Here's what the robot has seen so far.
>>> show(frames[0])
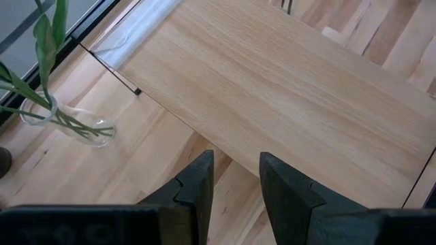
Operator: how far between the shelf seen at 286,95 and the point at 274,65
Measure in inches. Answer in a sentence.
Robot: I'd say 1.6 inches.
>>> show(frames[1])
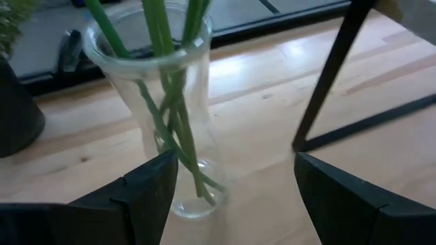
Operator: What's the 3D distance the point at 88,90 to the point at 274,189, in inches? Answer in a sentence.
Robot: It's about 9.5 inches.
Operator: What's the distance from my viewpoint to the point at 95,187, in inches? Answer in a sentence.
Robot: I'd say 7.6 inches.
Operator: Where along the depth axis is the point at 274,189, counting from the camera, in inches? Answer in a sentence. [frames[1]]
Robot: I'd say 7.3 inches.
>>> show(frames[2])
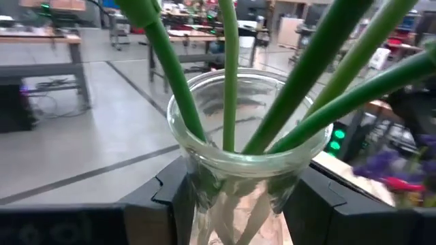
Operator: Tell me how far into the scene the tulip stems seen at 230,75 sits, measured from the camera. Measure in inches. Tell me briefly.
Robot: 2.8 inches, roughly.
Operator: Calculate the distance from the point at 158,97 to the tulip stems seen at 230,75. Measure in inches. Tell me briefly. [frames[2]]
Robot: Straight line: 134.7 inches.
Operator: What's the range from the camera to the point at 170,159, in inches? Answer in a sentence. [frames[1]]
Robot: I'd estimate 3.7 inches.
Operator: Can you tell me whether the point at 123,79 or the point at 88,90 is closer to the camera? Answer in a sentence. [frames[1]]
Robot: The point at 123,79 is closest.
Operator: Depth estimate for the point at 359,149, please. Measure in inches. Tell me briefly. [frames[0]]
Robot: About 9.5 inches.
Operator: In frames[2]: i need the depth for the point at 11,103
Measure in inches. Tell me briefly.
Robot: 81.4 inches.
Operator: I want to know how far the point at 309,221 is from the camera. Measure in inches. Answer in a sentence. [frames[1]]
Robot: The point at 309,221 sits about 6.7 inches away.
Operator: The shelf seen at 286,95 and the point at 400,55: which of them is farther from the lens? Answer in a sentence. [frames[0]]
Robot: The point at 400,55, it's more distant.
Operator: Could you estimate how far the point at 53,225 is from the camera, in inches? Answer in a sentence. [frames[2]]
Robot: The point at 53,225 sits about 1.4 inches away.
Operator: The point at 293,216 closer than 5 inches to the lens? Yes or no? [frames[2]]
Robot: yes
